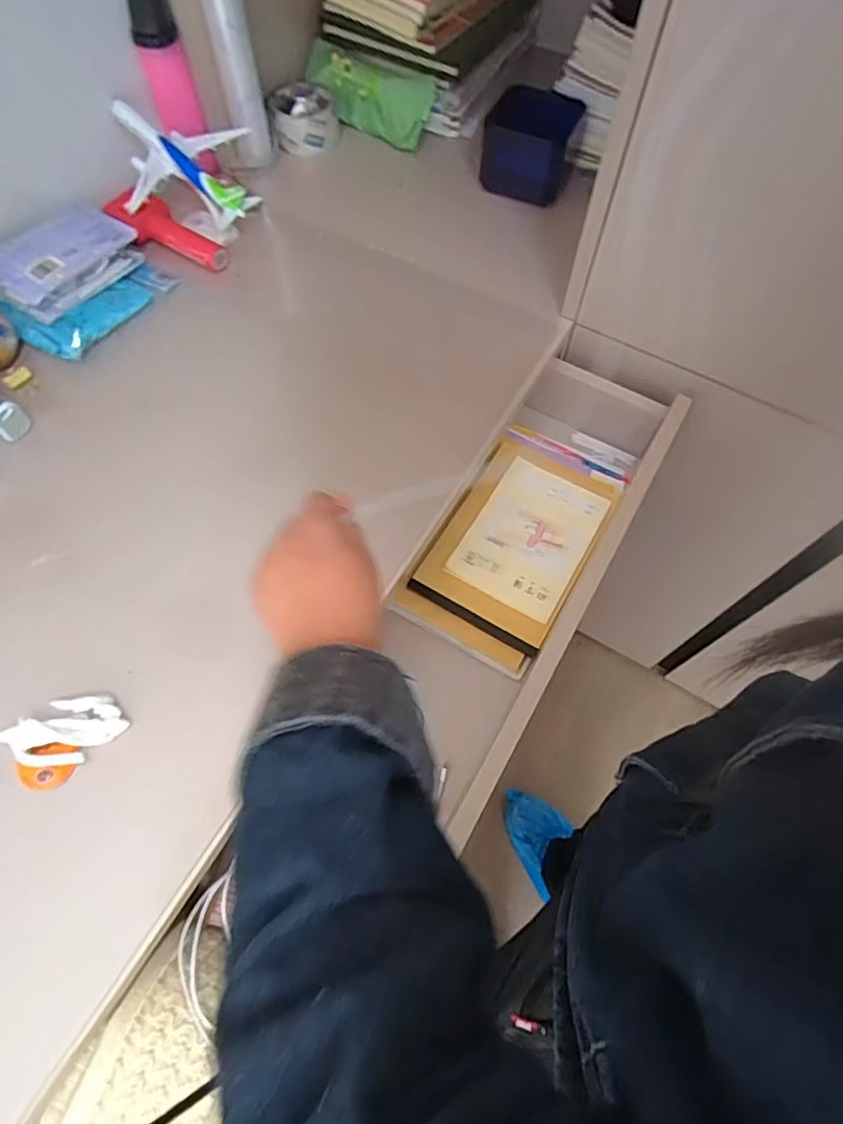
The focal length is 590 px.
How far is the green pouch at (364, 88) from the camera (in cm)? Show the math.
Opposite edges: (306, 74), (430, 117)
Real size ≈ 17.9 cm
Size in pixels = √((430 − 306)² + (117 − 74)²) = 131 px
Depth = focal length × real size / size in pixels = 590 × 17.9 / 131 = 80.6 cm
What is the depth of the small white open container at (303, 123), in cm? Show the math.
Opposite edges: (303, 83), (303, 156)
Real size ≈ 10.0 cm
Size in pixels = 156 − 83 = 73 px
Depth = focal length × real size / size in pixels = 590 × 10.0 / 73 = 80.8 cm
